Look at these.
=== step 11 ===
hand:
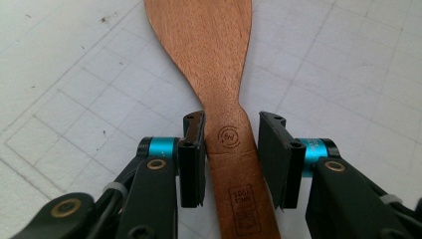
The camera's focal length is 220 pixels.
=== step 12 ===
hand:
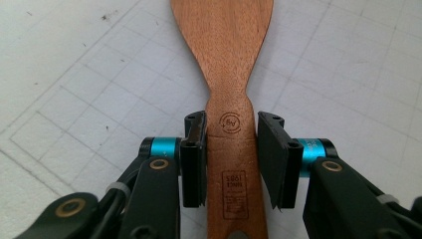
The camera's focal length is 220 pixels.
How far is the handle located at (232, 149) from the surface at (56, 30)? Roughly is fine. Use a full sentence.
The 3D distance between the handle located at (232, 149) and the surface at (56, 30) comes to 15 cm.
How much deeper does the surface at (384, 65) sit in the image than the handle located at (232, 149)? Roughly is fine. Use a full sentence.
Along the optical axis, the surface at (384, 65) lies beyond the handle located at (232, 149) by 5 cm.
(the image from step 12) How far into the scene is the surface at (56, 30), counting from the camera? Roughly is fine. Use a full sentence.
The surface at (56, 30) sits 15 cm from the camera.
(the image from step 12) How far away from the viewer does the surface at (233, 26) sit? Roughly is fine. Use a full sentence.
The surface at (233, 26) has a depth from the camera of 13 cm.
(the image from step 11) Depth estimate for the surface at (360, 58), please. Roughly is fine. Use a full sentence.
As far as I can tell, the surface at (360, 58) is 14 cm from the camera.
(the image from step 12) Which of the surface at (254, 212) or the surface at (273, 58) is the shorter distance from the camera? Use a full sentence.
Of the surface at (273, 58) and the surface at (254, 212), the one nearer the lens is the surface at (254, 212).
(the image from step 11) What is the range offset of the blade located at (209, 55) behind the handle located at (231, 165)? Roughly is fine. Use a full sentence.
The distance from the camera to the blade located at (209, 55) exceeds that to the handle located at (231, 165) by 3 cm.
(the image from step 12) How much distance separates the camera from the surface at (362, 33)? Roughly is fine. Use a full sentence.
The surface at (362, 33) appears at a camera distance of 15 cm.
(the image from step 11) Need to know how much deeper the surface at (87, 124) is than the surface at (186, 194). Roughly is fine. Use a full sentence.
The depth offset of the surface at (87, 124) relative to the surface at (186, 194) is 5 cm.
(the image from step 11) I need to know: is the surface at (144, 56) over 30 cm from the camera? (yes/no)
no
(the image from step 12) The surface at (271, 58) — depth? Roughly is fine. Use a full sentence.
Measured from the camera, the surface at (271, 58) is 14 cm away.
